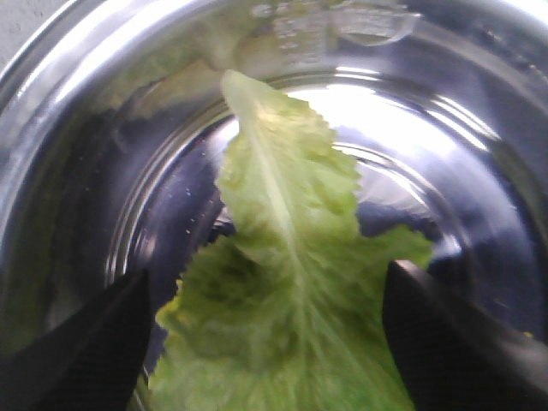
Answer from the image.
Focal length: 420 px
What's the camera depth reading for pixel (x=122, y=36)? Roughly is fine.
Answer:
148 mm
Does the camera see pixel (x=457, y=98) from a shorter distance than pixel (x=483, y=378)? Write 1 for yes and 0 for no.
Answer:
0
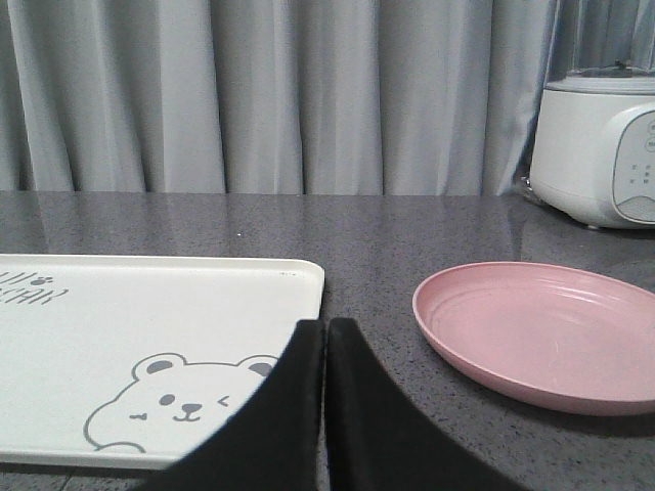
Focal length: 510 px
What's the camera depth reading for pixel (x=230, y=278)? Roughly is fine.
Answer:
485 mm
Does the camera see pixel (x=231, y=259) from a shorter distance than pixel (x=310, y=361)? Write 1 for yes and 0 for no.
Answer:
0
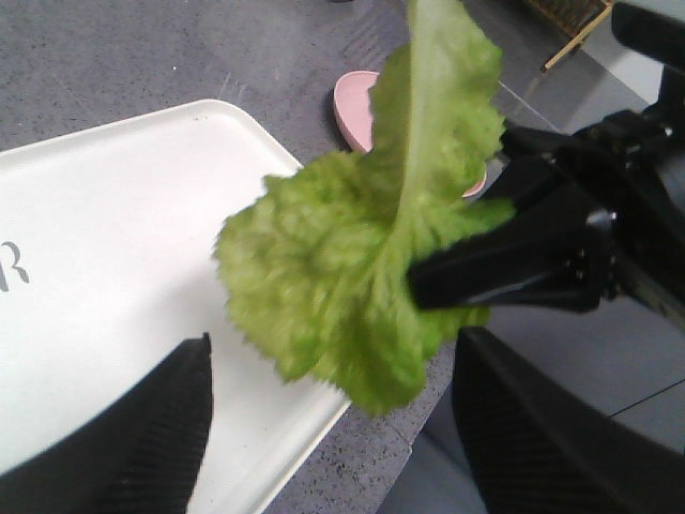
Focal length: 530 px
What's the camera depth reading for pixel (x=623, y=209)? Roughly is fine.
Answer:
194 mm
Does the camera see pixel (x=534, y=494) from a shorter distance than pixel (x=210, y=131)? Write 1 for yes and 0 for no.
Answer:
1
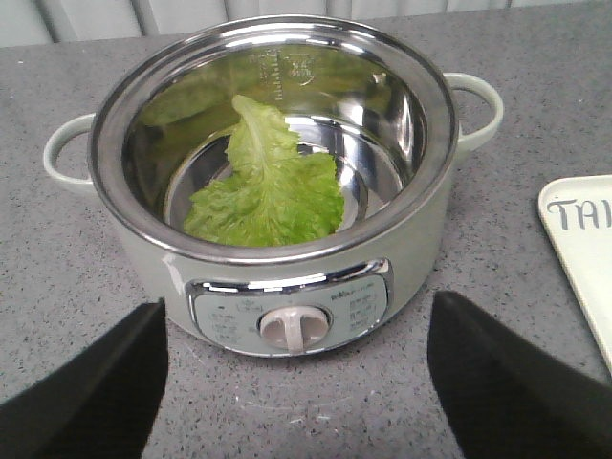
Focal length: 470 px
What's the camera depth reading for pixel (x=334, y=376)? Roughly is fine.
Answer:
331 mm
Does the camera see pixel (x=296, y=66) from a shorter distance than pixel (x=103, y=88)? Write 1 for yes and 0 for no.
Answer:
1
